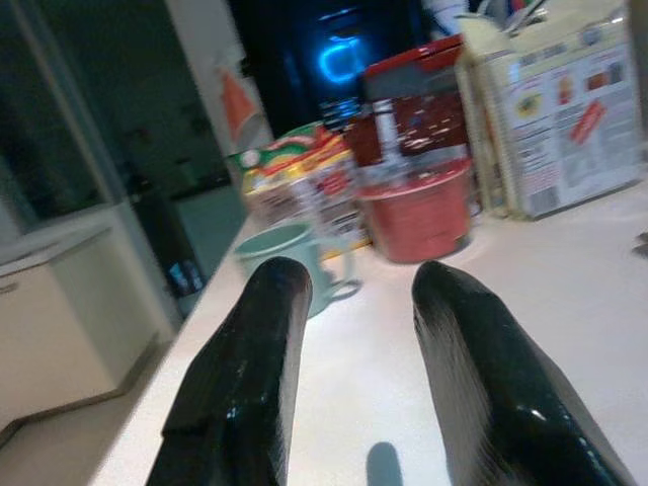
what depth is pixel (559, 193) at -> 0.413 meters
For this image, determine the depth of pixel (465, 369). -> 0.068 meters
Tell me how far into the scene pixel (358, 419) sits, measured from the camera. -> 0.237 meters
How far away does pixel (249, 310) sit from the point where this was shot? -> 0.074 meters
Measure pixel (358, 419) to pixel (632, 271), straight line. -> 0.218 meters
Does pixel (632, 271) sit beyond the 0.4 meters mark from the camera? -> No
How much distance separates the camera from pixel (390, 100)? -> 0.479 meters
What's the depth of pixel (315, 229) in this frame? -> 0.491 meters
